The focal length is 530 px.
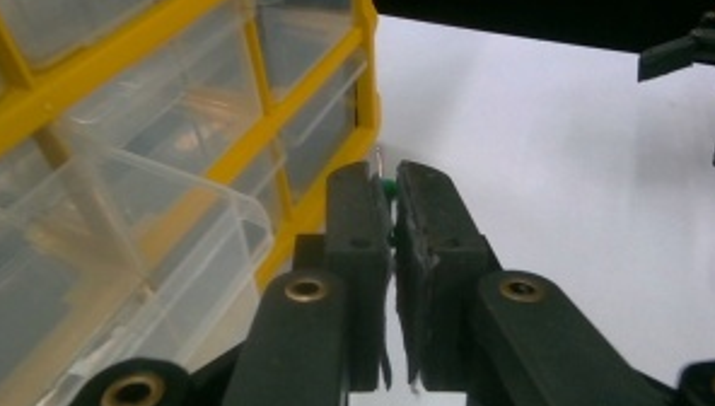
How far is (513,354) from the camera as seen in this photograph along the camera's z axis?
6.3 centimetres

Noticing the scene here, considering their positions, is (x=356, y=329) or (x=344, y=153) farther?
(x=344, y=153)

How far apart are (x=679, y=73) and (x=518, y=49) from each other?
0.155 metres

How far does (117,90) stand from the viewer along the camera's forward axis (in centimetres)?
20.1

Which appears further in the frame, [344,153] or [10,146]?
[344,153]

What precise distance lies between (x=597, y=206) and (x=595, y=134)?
0.088 metres

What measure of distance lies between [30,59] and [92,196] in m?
0.052

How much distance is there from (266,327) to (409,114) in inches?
17.57

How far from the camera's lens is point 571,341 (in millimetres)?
65

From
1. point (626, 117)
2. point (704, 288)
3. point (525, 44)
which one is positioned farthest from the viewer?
point (525, 44)

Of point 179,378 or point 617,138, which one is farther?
point 617,138

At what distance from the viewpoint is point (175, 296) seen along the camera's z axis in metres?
0.133

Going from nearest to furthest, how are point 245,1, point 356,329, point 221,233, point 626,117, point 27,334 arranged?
1. point 356,329
2. point 221,233
3. point 27,334
4. point 245,1
5. point 626,117

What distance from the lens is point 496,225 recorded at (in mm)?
400

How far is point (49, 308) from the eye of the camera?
20.1 centimetres

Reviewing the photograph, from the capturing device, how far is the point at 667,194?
16.35 inches

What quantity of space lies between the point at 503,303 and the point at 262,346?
1.27 inches

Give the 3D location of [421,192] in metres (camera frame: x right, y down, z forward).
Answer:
(0.012, -0.002, 0.099)

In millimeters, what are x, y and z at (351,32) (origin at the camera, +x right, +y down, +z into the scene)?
(-5, -123, 373)

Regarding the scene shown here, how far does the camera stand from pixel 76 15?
0.180 m

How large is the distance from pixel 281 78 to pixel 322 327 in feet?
0.863

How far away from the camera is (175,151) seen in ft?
0.810

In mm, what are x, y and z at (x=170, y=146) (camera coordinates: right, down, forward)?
(-89, -27, 243)
